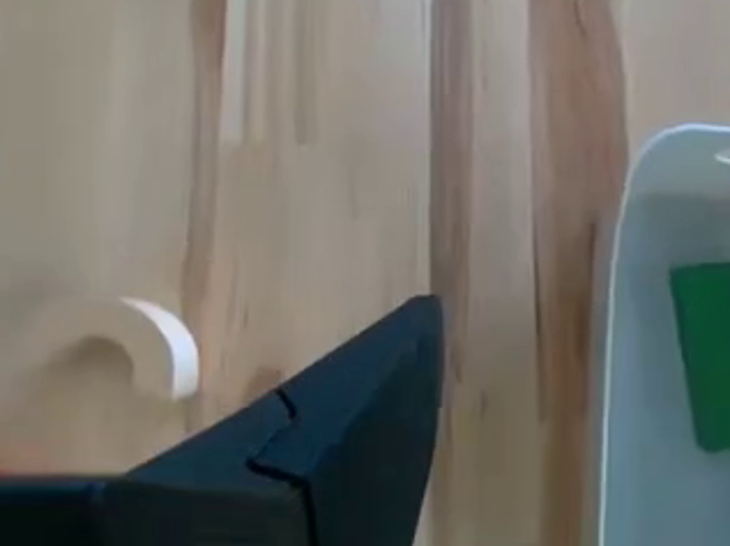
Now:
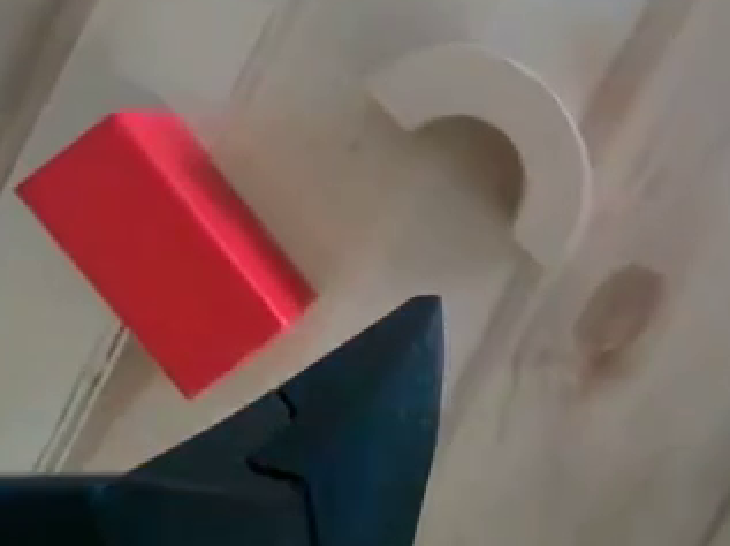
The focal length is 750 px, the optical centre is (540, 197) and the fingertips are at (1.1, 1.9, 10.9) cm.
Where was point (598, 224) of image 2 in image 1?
[223, 359]
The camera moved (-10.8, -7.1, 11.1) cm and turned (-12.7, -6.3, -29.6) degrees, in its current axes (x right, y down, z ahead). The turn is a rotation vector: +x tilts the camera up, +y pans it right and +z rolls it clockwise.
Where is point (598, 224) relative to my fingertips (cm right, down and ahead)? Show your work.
In image 1: (223, 359)
Lens distortion: small
Corrected for the turn = (223, 359) rotated by (12.7, 6.3, 29.6) degrees = (318, 45)
Disparity in x = 318 - 598 = -280 px
Pixels from centre = 318 - 540 = -222 px
Depth = (focal length * move right - pixels from centre * move ahead) / disparity = (750 * (-10.8) - (-222) * 11.1) / (-280) = (-8100 - (-2464.2)) / (-280) = -5635.8 / (-280) = 20.1 cm
Right of the camera = (x - centre x) * depth / focal length = (598 - 540) * 20.1 / 750 = 1.6 cm
Down from the camera = (y - centre y) * depth / focal length = (224 - 197) * 20.1 / 750 = 0.7 cm
From the fingertips = (right, down, depth) - fingertips = (1.6, 0.7, 20.1) - (1.1, 1.9, 10.9) = (0.5, -1.2, 9.2) cm
Between the fingers? no
